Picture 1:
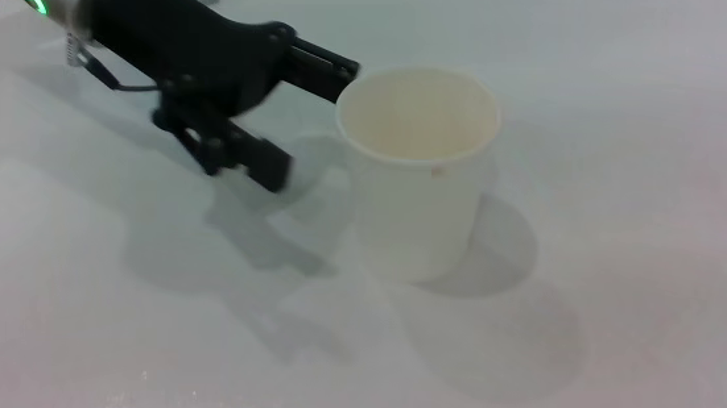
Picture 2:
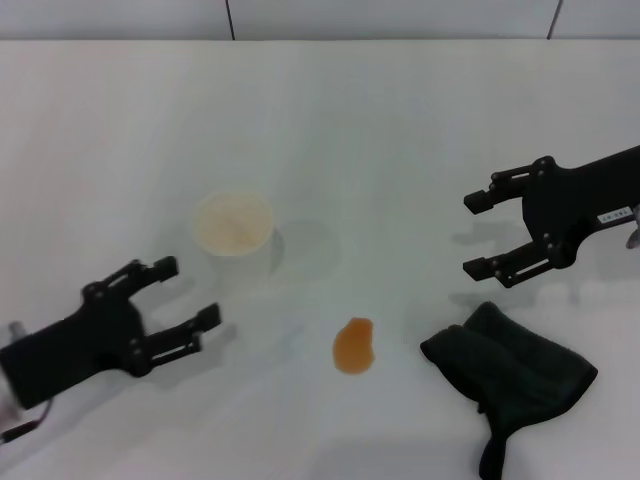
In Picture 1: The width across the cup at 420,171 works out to 57 mm.
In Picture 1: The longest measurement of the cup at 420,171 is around 106 mm.
